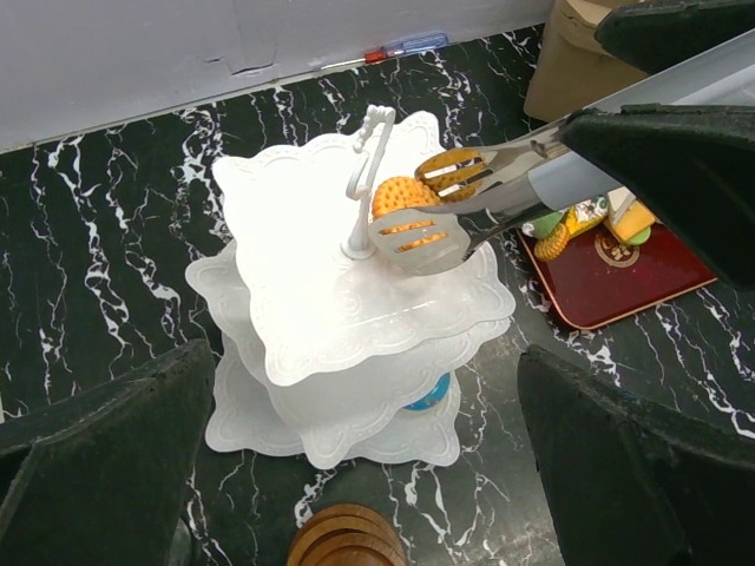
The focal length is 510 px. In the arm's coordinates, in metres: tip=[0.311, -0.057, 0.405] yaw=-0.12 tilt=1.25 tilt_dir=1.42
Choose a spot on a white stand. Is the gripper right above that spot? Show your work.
White stand: pixel (348, 333)
Where the gripper would land: (336, 430)
Error right in the picture ≈ 0.002 m
Error up in the picture ≈ 0.042 m
Picture right, in the arm's axes = (cos(yaw), sin(yaw)) = (cos(-0.12), sin(-0.12)) = (0.993, -0.120)
Picture up, in the arm's axes = (-sin(yaw), cos(yaw)) = (0.120, 0.993)
Move = error right * picture right + error up * picture up = 0.002 * (0.993, -0.120) + 0.042 * (0.120, 0.993) = (0.007, 0.041) m
New position = tip + move = (0.311, -0.057) + (0.007, 0.041) = (0.318, -0.016) m
Length of the move = sqrt(0.007^2 + 0.041^2) = 0.042 m
Lined up (within 0.02 m)? 0.042 >= 0.02, so no
